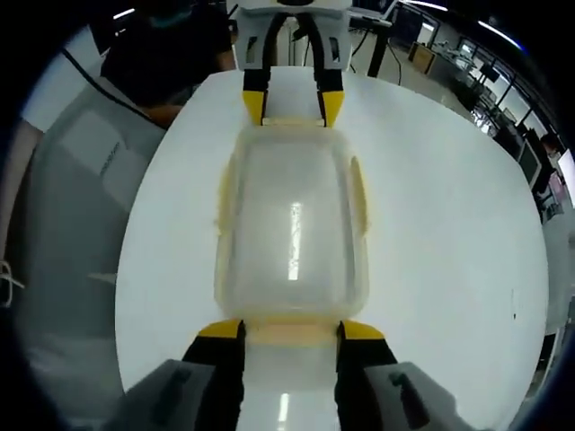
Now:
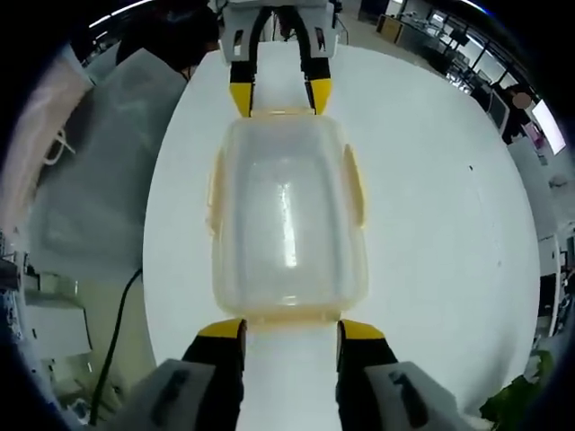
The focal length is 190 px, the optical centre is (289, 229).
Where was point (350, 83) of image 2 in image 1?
[425, 189]
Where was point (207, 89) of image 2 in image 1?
[179, 168]
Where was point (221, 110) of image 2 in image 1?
[191, 249]
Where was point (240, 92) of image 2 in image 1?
moved
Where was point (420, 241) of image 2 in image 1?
out of view
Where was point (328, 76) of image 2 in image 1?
moved
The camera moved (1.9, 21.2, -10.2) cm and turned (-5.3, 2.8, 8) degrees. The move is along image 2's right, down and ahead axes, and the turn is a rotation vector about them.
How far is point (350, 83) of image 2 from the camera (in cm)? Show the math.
Same point in image 1: (425, 189)
Lens distortion: too large to triangulate
Estimated depth: about 28.3 cm
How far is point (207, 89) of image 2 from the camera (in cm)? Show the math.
Same point in image 1: (179, 168)
Lens distortion: too large to triangulate
Estimated depth: about 27.3 cm
